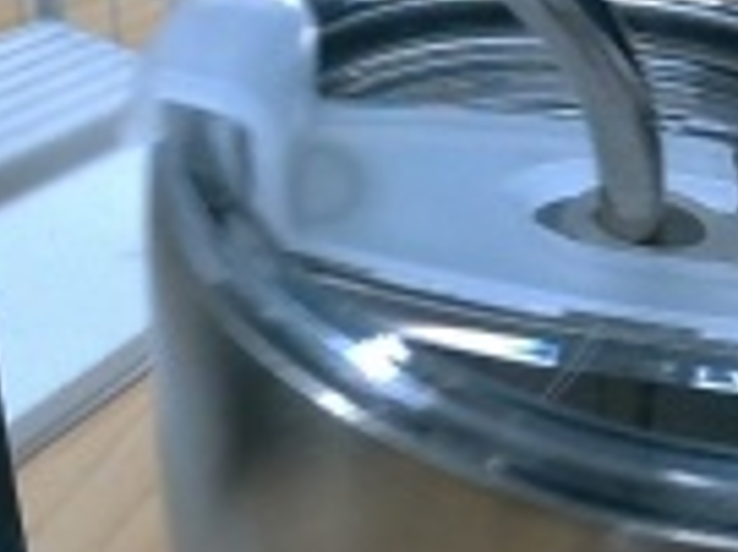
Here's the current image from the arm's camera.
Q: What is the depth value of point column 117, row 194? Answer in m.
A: 0.363 meters or so.
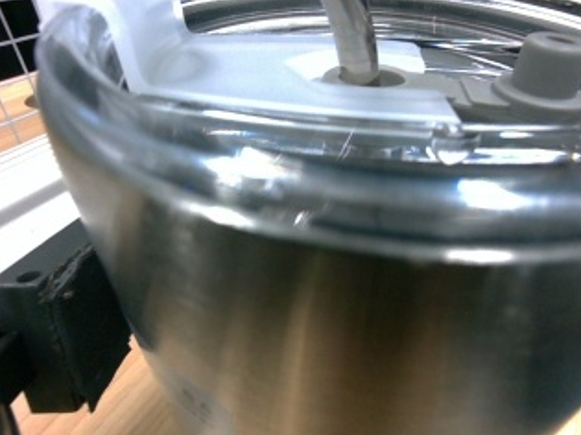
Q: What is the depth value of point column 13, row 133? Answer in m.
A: 0.360 meters or so.
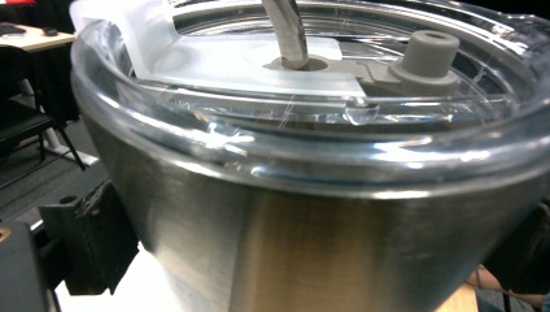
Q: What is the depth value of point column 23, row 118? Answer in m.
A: 1.296 meters or so.
